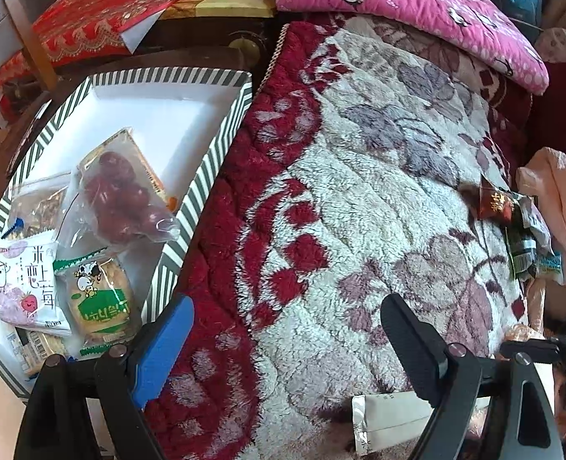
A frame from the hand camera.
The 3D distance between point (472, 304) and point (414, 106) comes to 10.1 inches.
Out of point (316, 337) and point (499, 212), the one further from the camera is point (499, 212).
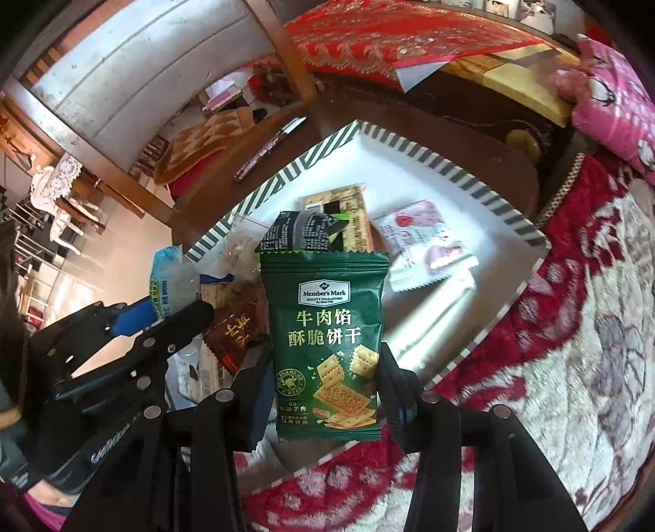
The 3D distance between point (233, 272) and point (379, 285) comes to 5.2 inches.
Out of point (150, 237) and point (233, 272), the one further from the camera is point (150, 237).
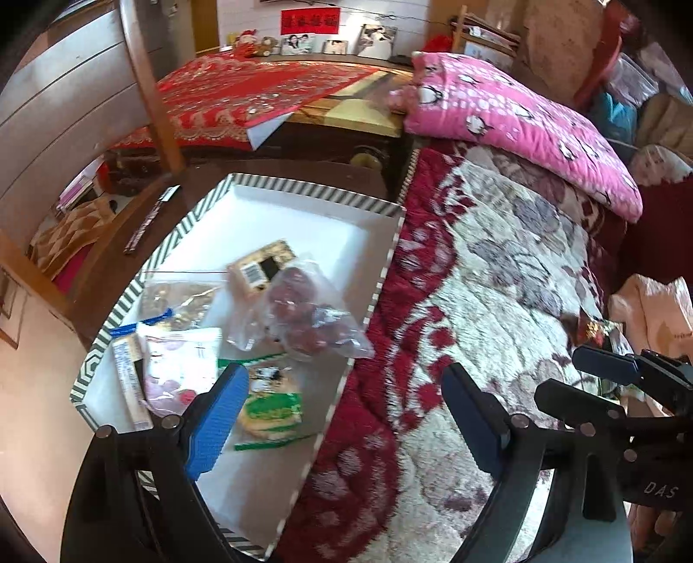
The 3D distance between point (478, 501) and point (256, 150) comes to 30.4 inches.
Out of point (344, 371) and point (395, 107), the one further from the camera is point (395, 107).
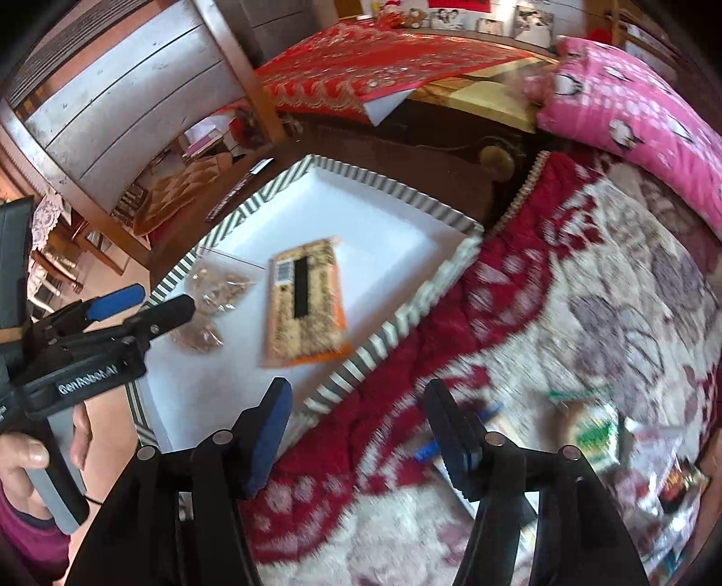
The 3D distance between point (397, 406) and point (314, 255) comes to 5.5 inches.
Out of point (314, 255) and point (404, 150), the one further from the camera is point (404, 150).
